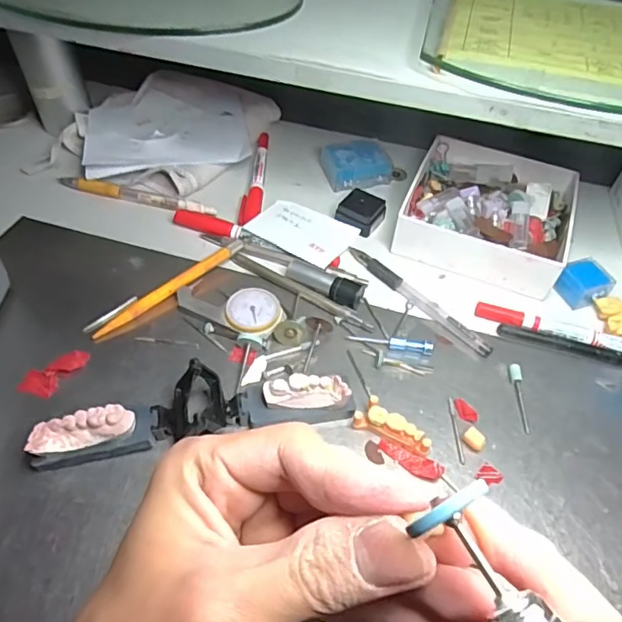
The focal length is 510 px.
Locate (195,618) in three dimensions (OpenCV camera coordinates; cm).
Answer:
(-2.7, 7.3, 12.1)

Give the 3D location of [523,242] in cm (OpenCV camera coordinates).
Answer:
(16.5, -5.3, 39.9)

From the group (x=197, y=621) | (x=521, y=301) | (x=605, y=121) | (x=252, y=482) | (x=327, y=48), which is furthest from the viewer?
(x=521, y=301)

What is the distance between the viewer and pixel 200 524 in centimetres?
14.4

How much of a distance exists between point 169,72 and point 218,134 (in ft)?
0.308

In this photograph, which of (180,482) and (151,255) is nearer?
(180,482)

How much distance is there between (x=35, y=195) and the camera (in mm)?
441

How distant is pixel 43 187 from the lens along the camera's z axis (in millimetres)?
448

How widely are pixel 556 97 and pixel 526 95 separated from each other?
17 millimetres

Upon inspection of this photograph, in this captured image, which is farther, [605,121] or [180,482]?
[605,121]

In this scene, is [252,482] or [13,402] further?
[13,402]

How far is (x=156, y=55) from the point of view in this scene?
13.99 inches

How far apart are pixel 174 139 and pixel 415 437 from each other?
0.346m

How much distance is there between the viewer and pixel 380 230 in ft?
1.438

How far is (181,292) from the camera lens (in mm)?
374

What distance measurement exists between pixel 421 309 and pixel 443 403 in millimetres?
79

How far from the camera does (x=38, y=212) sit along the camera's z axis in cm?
42.9

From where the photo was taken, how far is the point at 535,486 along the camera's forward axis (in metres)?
0.297

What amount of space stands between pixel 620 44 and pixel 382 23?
157 millimetres

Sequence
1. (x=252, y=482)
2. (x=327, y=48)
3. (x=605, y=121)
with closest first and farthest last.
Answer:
1. (x=252, y=482)
2. (x=605, y=121)
3. (x=327, y=48)

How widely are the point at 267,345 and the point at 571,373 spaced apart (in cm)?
20.7

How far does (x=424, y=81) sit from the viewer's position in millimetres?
326

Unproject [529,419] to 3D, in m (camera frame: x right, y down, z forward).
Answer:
(0.138, 0.069, 0.324)
